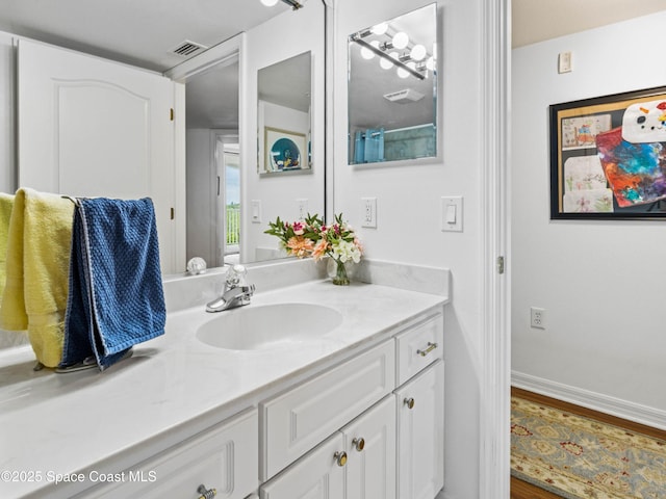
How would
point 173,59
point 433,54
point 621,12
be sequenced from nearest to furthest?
point 173,59 < point 433,54 < point 621,12

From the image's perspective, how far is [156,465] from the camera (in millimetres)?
551

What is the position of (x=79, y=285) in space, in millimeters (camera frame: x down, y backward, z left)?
(66, -710, 469)

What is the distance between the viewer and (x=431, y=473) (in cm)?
130

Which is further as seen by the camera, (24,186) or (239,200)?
(239,200)

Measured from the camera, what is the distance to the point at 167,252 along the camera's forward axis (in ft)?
3.88

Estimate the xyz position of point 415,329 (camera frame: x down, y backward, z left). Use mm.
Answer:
(246, -1185, -255)

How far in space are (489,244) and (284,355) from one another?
81cm

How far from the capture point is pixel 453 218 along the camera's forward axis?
135 cm

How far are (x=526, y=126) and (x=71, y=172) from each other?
2372mm

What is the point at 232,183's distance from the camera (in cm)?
141

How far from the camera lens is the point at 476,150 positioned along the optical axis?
4.24 ft

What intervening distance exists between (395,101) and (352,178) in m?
0.35

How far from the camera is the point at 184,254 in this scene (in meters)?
1.22

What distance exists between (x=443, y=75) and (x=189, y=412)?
4.29 feet

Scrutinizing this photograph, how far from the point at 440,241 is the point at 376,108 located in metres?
0.60

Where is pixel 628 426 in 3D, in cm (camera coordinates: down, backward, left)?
(94, -203, -156)

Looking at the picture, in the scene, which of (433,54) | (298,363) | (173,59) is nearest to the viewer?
(298,363)

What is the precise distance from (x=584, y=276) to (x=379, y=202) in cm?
145

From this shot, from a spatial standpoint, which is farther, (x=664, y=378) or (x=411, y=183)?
(x=664, y=378)

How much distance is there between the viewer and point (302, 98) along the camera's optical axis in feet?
5.52

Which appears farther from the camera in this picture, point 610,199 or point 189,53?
point 610,199

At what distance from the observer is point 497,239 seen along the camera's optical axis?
4.19ft
